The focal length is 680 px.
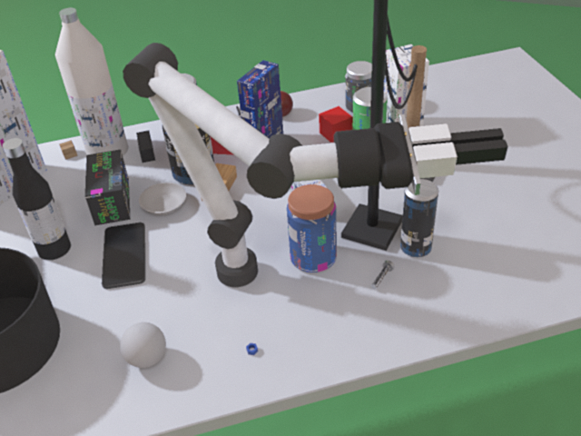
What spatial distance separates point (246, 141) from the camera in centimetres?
79.7

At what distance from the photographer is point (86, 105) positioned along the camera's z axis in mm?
1301

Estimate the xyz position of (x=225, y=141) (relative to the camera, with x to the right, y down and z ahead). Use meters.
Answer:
(-0.079, -0.093, 0.816)

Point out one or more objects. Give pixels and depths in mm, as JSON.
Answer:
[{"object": "bottle", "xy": [36, 204], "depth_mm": 1105}, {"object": "can", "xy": [418, 219], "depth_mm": 1082}, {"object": "box", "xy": [107, 187], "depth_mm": 1213}]

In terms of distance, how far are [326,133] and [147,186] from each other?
381mm

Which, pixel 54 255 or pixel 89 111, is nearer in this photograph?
pixel 54 255

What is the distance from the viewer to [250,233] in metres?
1.210

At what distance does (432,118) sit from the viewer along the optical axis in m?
1.449

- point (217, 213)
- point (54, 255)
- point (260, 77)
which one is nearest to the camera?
point (217, 213)

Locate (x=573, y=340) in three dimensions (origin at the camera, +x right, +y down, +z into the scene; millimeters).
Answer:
(895, 387, 2154)

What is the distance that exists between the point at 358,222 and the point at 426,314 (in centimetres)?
22.0

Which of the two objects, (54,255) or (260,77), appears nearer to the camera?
(54,255)

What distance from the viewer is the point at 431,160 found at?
76.3 centimetres

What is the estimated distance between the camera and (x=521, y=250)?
3.757 feet

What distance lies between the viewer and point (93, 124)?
1.330 m

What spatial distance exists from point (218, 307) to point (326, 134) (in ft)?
1.600

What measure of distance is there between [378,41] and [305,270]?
389 mm

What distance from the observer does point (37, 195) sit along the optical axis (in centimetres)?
109.8
